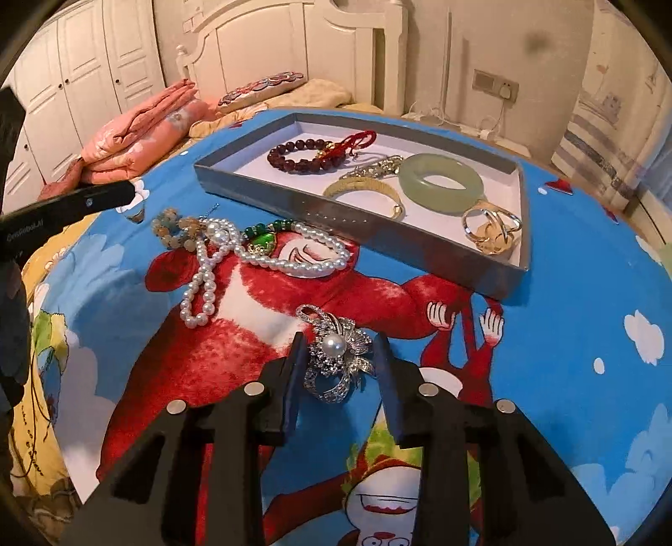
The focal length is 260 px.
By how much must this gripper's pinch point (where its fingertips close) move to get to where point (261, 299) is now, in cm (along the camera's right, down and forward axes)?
(-4.6, -2.4, 1.8)

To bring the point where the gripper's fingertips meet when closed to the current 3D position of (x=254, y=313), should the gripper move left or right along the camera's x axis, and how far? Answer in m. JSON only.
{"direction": "left", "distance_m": 0.048}

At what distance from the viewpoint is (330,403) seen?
0.11 meters

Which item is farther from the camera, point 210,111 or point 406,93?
point 210,111

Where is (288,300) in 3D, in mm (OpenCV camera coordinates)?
(-28, 13, 147)

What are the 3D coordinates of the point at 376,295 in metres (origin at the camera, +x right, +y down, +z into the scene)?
(0.022, 0.010, 0.148)

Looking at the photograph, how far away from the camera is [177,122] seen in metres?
0.80

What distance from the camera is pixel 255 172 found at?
0.25m

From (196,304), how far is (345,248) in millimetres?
106

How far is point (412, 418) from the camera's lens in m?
0.07

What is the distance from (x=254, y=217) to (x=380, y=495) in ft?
0.67

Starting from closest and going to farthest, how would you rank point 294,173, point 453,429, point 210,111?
point 453,429
point 294,173
point 210,111

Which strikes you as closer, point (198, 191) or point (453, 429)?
point (453, 429)

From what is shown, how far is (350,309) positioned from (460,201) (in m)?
0.12

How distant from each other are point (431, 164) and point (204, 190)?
231 millimetres

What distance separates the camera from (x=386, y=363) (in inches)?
3.68

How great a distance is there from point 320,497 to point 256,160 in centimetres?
30.6

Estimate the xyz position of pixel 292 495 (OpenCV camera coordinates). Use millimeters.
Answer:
(-20, 95, 82)

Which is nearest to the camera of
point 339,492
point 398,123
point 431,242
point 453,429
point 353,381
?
point 453,429

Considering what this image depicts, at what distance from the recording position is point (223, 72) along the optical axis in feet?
3.46

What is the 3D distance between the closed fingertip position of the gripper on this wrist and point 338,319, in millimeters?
16

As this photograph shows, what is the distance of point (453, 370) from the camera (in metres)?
0.12

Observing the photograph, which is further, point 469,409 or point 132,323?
point 132,323

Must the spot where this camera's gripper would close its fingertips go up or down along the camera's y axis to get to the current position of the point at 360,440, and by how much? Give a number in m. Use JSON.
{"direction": "down", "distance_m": 0.036}

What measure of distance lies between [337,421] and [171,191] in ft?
0.96

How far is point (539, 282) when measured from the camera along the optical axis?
0.481 feet

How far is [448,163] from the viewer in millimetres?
217
